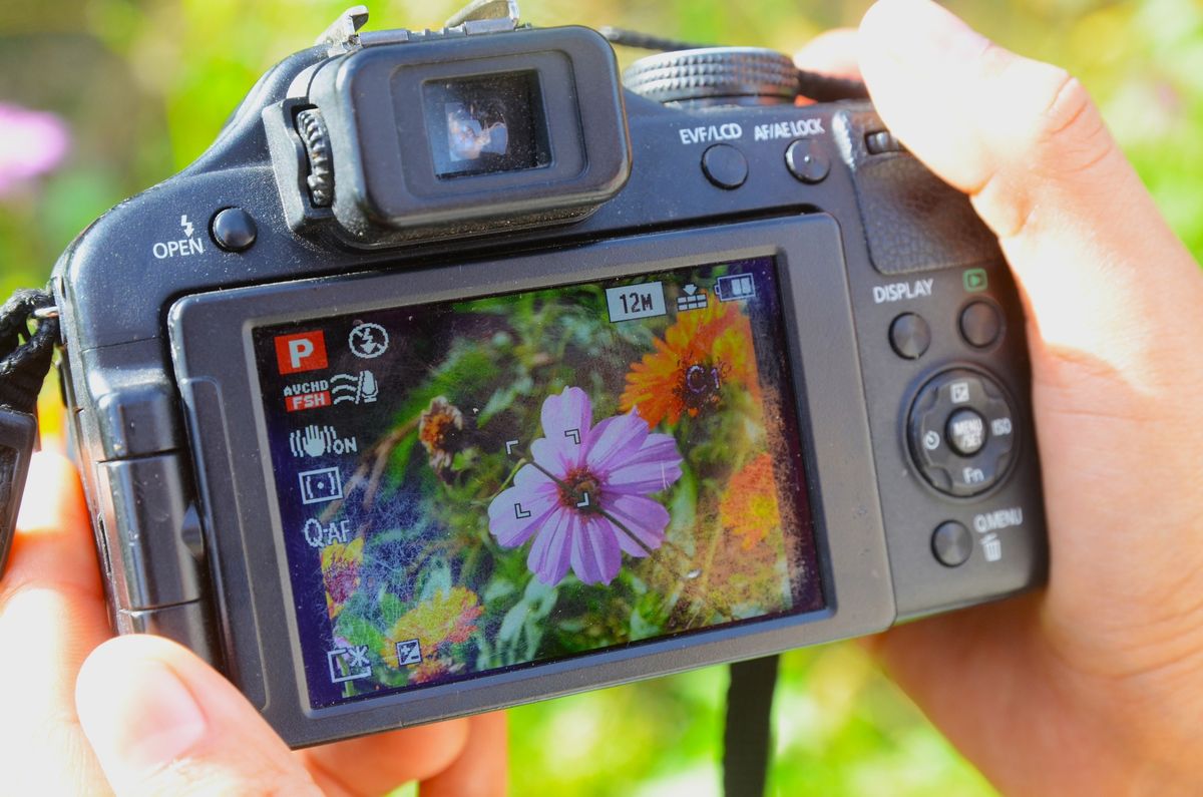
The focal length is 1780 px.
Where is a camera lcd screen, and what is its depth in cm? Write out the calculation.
Position in the image: (533, 474)
Endpoints: (283, 522), (798, 431)
Apparent size = √((798 − 283)² + (522 − 431)²) = 523 px
Physical size ≈ 6.1 cm
Distance from the camera = focal length × physical size / apparent size = 1780 × 6.1 / 523 = 20.8 cm
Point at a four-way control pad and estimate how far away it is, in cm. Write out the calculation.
Position in the image: (961, 432)
Endpoints: (958, 369), (964, 496)
Apparent size = √((964 − 958)² + (496 − 369)²) = 127 px
Physical size ≈ 1.6 cm
Distance from the camera = focal length × physical size / apparent size = 1780 × 1.6 / 127 = 22.4 cm
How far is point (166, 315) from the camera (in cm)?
19.6
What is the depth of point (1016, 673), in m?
0.250
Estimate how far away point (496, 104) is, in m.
0.194
